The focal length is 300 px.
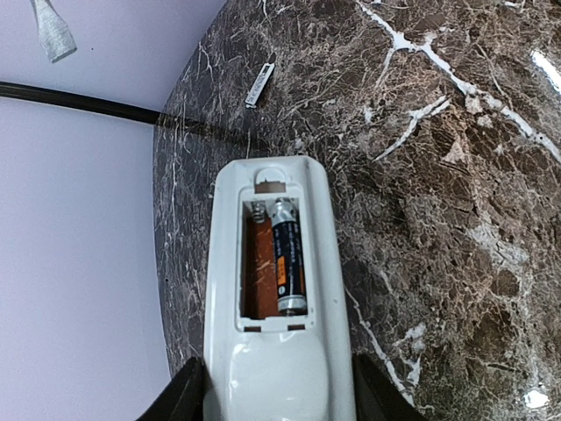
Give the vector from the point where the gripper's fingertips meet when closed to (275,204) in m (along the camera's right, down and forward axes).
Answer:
(-0.002, -0.057, 0.023)

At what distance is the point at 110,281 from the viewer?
556mm

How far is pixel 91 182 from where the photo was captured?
2.046 feet

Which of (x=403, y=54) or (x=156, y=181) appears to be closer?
(x=403, y=54)

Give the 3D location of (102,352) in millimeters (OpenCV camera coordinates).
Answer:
(-332, 274, 477)

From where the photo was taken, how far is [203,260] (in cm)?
41.6

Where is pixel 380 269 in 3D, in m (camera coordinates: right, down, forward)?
(0.075, 0.041, 0.199)

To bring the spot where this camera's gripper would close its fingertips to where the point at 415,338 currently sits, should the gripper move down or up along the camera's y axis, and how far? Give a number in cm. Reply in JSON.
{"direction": "down", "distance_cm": 2.9}

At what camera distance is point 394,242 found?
7.59 inches

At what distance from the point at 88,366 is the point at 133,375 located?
9.2 centimetres

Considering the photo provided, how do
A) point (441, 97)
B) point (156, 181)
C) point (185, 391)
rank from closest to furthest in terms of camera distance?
point (185, 391), point (441, 97), point (156, 181)

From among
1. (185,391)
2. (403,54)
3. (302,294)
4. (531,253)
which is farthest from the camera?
(403,54)

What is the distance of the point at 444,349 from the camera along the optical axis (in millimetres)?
152

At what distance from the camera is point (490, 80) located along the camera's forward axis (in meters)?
0.142

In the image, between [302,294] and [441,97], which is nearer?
[302,294]

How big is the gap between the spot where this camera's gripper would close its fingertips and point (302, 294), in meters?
0.028

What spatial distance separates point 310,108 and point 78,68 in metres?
0.683

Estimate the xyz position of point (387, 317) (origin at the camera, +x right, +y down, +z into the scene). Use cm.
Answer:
(7.9, 7.3, 18.9)

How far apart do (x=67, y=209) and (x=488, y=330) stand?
0.726 meters

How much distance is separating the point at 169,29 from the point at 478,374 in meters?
0.782

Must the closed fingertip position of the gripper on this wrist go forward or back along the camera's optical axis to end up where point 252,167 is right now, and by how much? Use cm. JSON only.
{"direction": "forward", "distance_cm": 3.2}

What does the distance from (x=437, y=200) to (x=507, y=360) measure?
10.8 cm

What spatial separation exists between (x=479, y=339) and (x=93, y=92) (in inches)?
36.20

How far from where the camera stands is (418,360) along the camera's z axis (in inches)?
6.47

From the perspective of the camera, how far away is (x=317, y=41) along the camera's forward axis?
0.272m

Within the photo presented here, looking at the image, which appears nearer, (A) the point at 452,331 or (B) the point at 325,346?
(B) the point at 325,346

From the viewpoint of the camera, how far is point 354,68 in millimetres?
233
